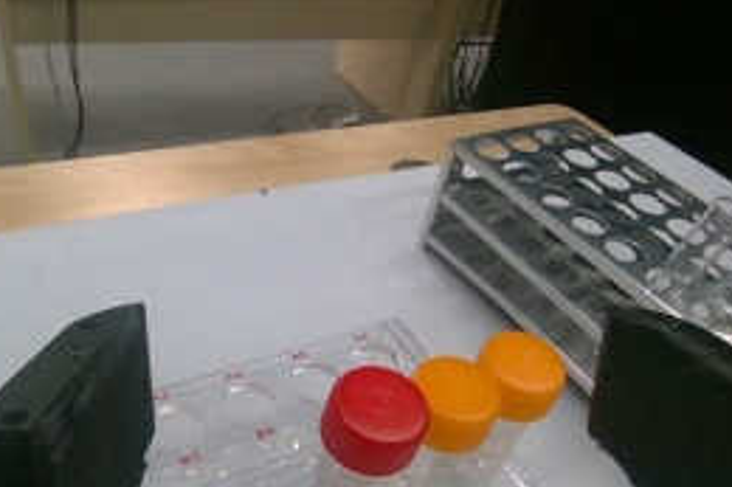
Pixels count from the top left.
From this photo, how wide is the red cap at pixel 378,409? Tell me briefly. 19 mm
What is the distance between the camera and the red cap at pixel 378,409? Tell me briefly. 121 mm or so.
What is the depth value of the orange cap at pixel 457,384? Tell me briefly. Close to 137 mm.
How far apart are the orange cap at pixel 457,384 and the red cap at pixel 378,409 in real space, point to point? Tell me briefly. I'd say 25 mm.
